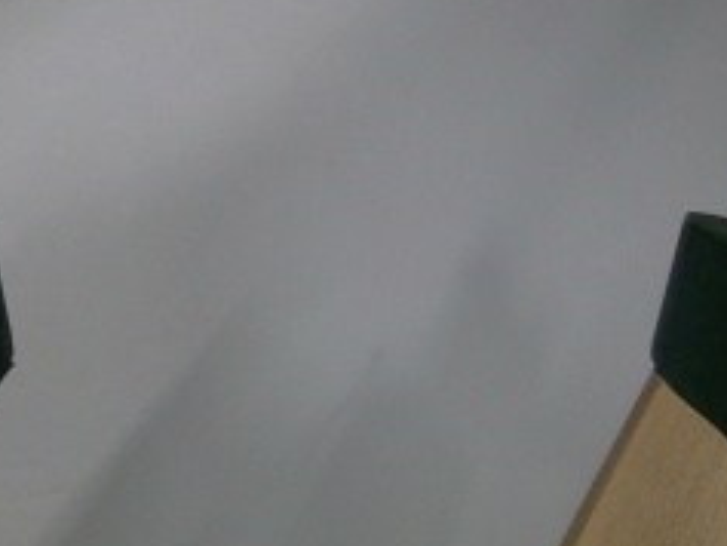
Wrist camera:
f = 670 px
farther item, the spot at (615, 200) vs the spot at (624, 388) - the spot at (615, 200)
distance from camera to the spot at (703, 170) - 16.6 centimetres
the spot at (216, 161) distance from lens - 15.7 centimetres
